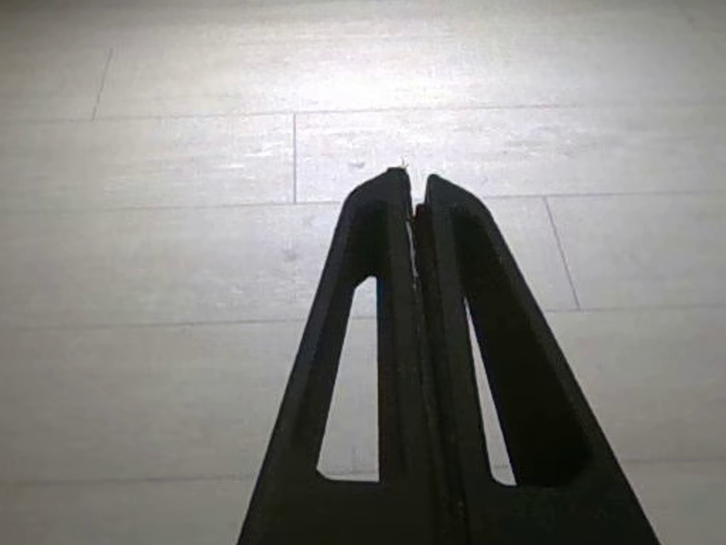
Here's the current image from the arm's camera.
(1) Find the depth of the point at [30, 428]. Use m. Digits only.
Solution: 0.92
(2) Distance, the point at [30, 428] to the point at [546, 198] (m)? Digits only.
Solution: 0.67
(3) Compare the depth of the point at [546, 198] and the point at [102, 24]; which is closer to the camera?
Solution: point at [546, 198]
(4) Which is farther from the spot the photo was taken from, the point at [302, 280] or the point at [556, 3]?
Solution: point at [556, 3]
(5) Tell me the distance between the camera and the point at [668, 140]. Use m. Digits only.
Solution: 1.26
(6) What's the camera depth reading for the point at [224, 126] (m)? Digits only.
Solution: 1.28
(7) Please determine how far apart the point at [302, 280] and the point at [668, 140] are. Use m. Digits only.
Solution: 0.56
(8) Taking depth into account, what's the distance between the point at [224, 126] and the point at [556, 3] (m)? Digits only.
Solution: 0.63
